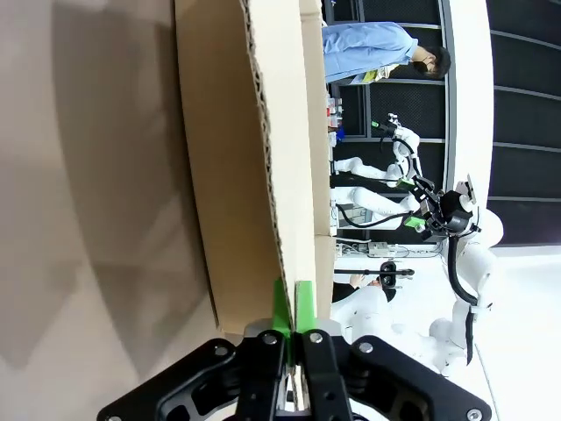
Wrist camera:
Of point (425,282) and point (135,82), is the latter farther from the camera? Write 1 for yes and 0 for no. 0
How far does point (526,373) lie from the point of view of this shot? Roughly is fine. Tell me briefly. Point (526,373) lies at roughly 2.5 m from the camera.
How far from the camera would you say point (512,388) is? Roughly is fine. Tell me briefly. Point (512,388) has a depth from the camera of 2.4 m.
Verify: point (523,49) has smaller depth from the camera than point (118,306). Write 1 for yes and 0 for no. 0
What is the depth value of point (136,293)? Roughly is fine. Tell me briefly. The depth of point (136,293) is 0.2 m.
